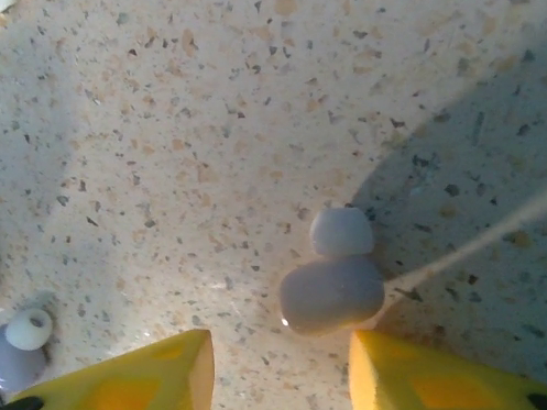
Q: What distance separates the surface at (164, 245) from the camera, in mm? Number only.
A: 111
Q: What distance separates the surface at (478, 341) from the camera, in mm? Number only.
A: 83
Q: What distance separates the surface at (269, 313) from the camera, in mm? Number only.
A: 102
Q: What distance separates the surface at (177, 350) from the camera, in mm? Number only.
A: 81
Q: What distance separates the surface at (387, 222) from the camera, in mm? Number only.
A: 85
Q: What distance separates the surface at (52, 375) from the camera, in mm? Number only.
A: 143
